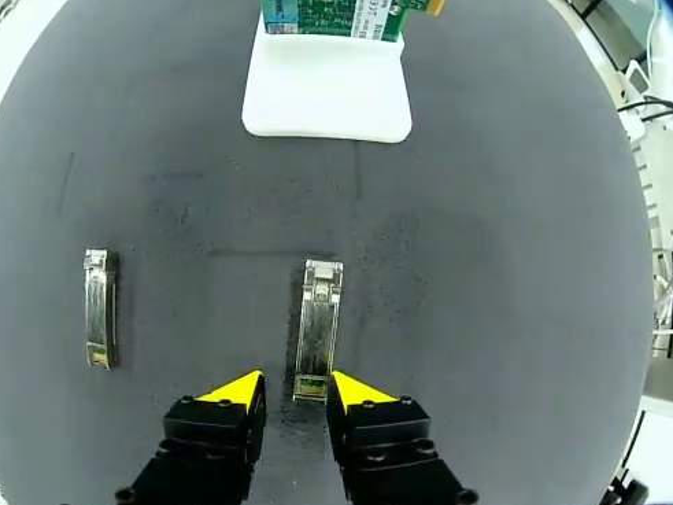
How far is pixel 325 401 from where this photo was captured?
0.109 meters

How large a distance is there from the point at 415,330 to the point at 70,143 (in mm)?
222

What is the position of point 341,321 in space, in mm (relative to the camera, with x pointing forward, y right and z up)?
(116, 2, -28)

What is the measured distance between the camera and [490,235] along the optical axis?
0.129 meters

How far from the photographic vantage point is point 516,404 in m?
0.119

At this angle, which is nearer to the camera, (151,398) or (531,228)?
(151,398)

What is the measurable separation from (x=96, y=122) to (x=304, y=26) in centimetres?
13.3

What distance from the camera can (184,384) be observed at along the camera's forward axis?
0.339ft

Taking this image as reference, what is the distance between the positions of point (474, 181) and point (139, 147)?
0.173m

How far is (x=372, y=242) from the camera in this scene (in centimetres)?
12.2

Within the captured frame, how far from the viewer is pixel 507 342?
0.403 feet

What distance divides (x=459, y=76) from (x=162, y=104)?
17.5 centimetres

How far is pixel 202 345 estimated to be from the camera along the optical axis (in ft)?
0.352

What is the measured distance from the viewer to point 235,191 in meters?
0.119

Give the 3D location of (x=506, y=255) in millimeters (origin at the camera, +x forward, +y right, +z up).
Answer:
(129, 87, -1)

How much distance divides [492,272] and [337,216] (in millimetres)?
80

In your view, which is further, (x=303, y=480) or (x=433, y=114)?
(x=433, y=114)

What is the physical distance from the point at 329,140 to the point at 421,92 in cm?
6.4

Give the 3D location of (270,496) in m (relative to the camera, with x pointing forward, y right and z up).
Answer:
(0.099, -0.028, -0.116)

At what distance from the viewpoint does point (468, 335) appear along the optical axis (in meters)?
0.121
